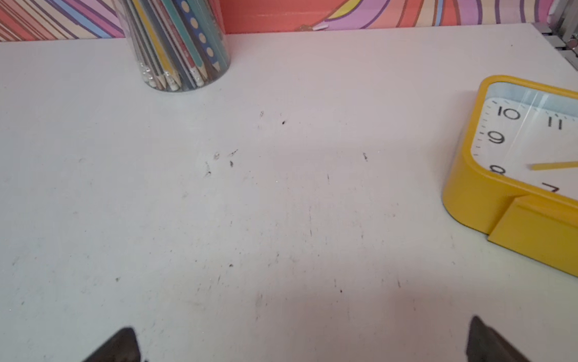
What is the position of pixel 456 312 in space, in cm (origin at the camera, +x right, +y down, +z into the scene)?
(9.0, 6.5, 18.4)

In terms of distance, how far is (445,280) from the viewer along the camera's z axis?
0.641 ft

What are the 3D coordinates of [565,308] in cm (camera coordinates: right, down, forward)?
(14.9, 6.3, 18.0)

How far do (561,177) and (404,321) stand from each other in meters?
0.118

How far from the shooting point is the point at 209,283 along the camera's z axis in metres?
0.205

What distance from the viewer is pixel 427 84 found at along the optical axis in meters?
0.310

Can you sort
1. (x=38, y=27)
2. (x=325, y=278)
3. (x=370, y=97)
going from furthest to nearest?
(x=38, y=27)
(x=370, y=97)
(x=325, y=278)

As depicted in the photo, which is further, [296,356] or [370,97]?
[370,97]

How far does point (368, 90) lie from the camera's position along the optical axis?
1.012 feet

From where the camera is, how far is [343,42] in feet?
1.197

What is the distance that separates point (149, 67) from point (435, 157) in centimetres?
25.2

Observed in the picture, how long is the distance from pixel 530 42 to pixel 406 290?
0.322m

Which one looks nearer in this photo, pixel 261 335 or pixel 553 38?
pixel 261 335

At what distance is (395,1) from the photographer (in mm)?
376

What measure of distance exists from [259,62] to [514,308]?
286 millimetres

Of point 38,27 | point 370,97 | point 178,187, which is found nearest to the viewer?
point 178,187

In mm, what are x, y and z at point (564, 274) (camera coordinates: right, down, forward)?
(158, 49, 191)

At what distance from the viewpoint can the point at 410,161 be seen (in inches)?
9.90

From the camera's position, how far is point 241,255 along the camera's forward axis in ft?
0.704

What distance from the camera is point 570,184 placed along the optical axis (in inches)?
7.22

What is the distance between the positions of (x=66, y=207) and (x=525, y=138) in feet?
1.001

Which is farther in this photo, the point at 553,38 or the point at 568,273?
the point at 553,38

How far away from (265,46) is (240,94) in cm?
8.2
